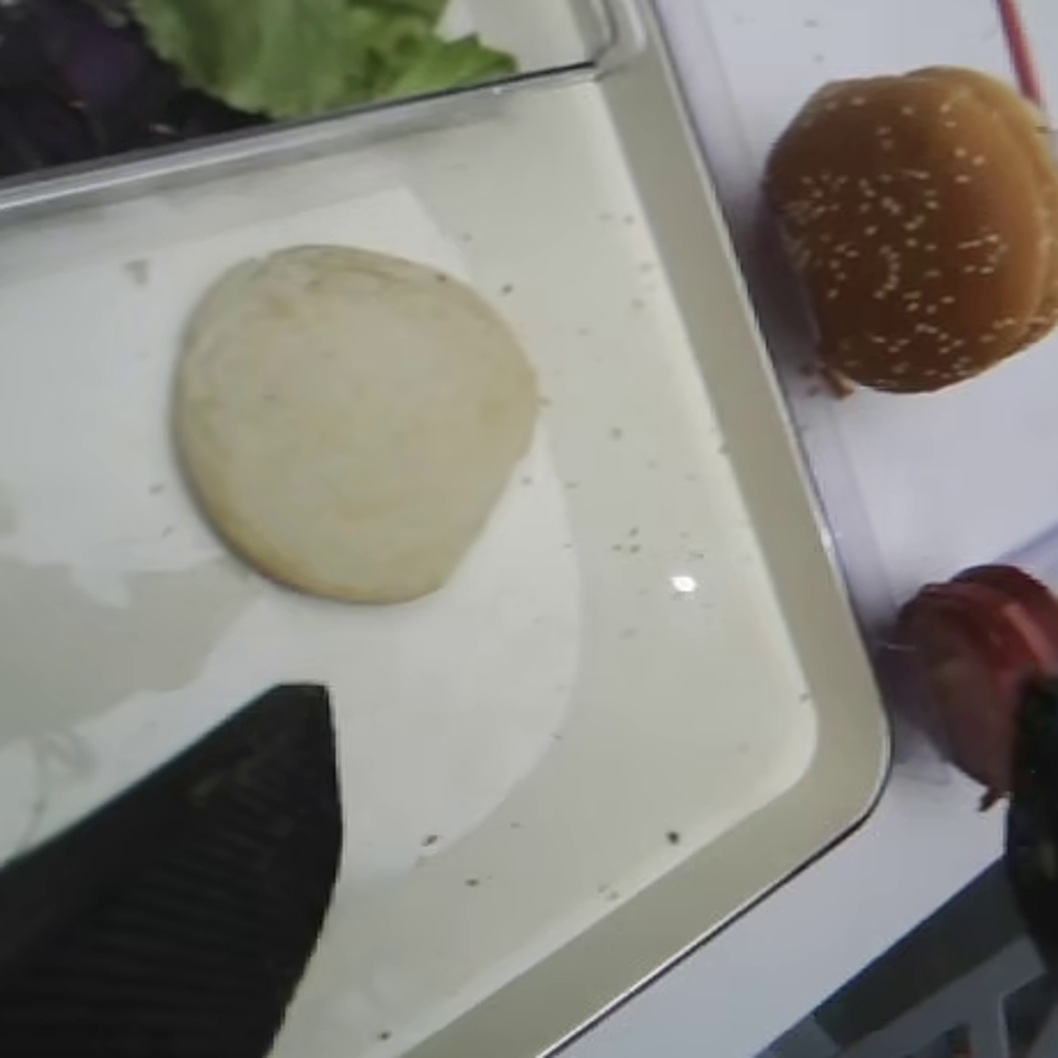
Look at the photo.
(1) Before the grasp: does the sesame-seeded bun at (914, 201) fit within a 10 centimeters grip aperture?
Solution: yes
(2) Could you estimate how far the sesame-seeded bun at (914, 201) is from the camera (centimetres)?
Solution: 29.2 centimeters
